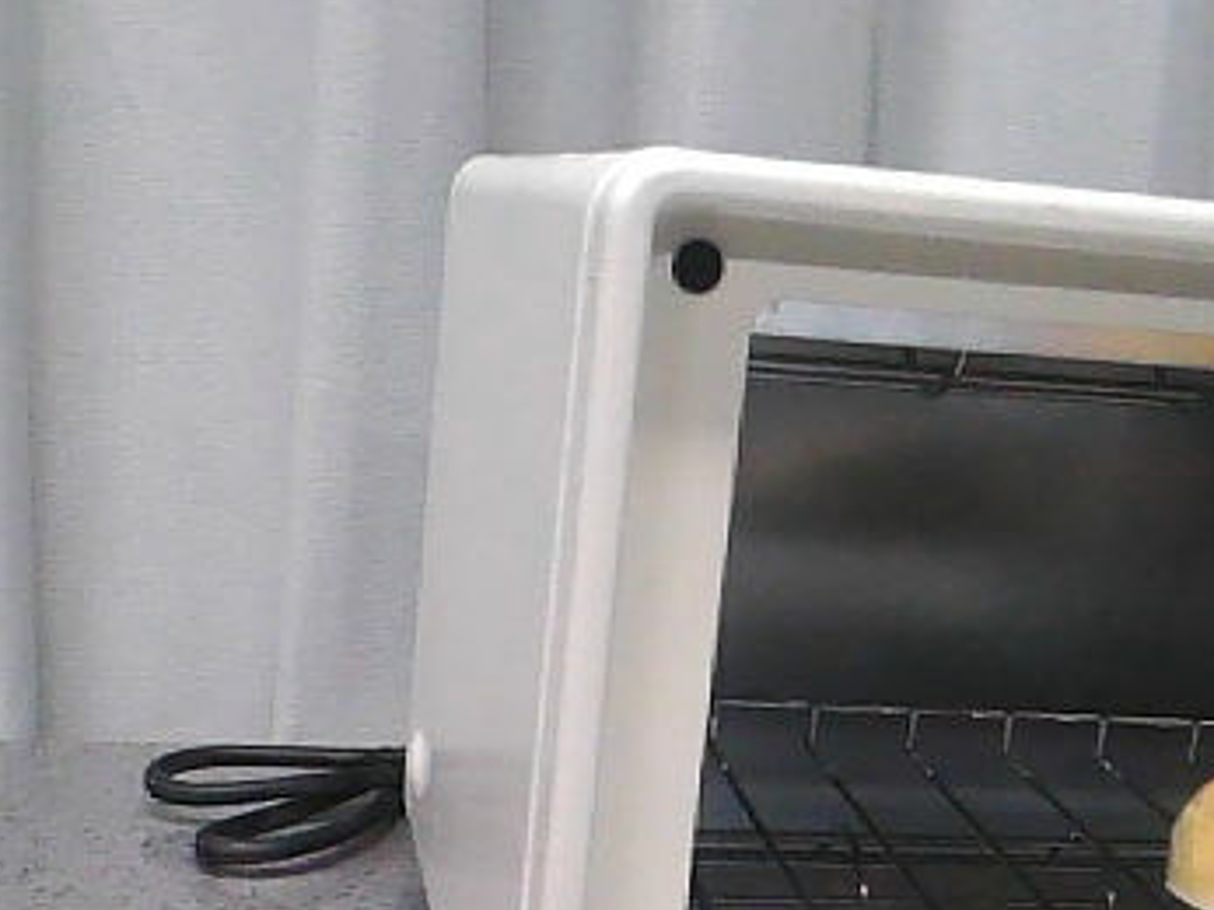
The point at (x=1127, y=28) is 27.0 centimetres above the table.
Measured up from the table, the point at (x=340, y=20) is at 24.3 centimetres.
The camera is 19.7 centimetres above the table.
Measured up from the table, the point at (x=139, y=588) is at 4.9 centimetres.
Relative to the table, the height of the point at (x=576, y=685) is 12.3 centimetres.
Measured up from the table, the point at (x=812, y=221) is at 19.6 centimetres.
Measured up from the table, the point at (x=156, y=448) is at 9.9 centimetres.
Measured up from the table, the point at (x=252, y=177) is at 19.3 centimetres.
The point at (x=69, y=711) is 0.0 centimetres above the table.
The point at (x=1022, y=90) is 24.7 centimetres above the table.
